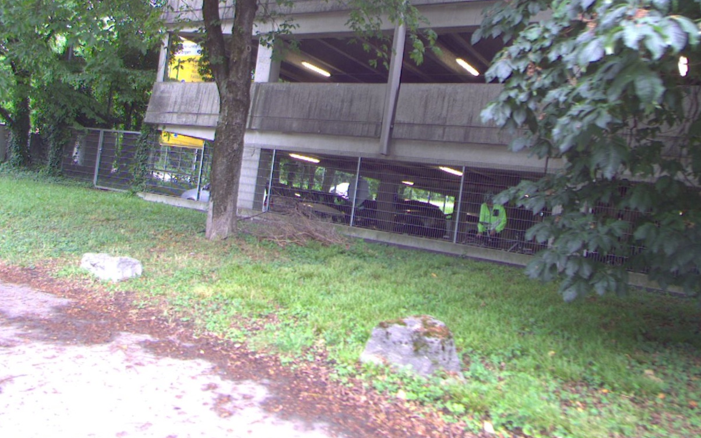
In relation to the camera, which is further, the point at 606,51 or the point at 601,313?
the point at 601,313

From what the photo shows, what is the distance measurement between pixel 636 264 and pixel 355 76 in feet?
50.7

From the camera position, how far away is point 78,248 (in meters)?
7.85

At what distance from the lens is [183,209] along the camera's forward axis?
14.9 m

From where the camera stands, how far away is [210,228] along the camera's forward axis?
36.2 feet

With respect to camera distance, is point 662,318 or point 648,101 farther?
point 662,318

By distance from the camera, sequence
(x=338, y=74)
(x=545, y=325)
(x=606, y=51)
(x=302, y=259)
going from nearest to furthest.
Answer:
(x=606, y=51)
(x=545, y=325)
(x=302, y=259)
(x=338, y=74)

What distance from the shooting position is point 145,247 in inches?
331

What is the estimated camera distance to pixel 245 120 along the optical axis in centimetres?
901

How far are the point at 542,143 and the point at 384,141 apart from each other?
754 centimetres

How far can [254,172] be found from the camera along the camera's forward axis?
14791 mm

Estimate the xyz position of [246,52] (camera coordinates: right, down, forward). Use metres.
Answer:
(-1.62, -2.48, 8.82)

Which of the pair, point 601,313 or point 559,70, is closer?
point 559,70

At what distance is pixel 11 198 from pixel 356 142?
7.72 meters

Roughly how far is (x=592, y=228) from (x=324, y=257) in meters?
4.45

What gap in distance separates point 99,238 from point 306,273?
3.55 metres

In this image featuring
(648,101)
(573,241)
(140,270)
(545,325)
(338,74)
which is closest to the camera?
(648,101)

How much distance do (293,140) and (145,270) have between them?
7670 mm

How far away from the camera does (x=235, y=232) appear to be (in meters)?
9.05

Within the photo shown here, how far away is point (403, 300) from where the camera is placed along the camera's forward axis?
20.4 feet

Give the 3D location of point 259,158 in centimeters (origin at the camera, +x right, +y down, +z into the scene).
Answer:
(-233, -152, 1475)

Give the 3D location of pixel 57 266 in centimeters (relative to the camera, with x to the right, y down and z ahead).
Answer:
(-351, 55, 693)

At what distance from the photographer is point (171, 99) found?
16417 mm
